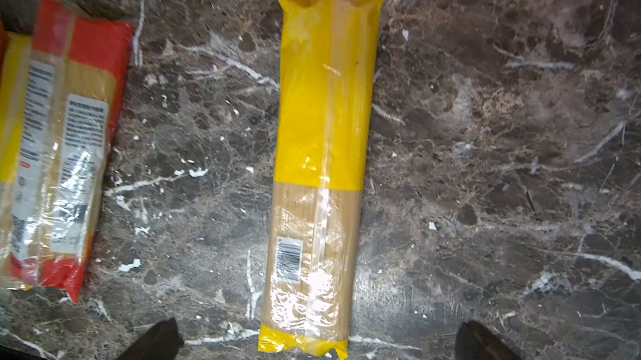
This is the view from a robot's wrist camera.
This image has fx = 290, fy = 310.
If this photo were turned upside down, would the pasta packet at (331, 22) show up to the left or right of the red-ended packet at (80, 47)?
left
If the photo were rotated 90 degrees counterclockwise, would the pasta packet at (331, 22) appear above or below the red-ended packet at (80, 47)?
above
